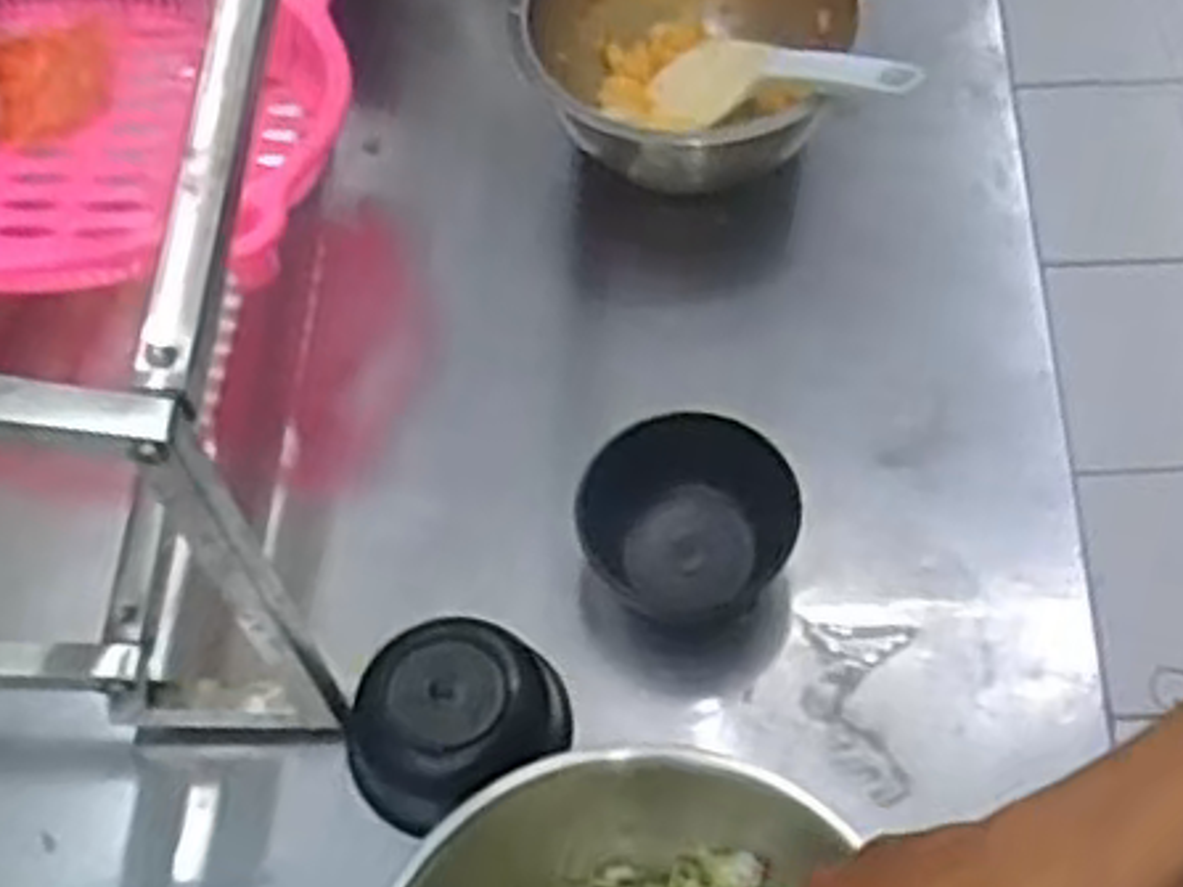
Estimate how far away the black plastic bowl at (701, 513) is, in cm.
64.4
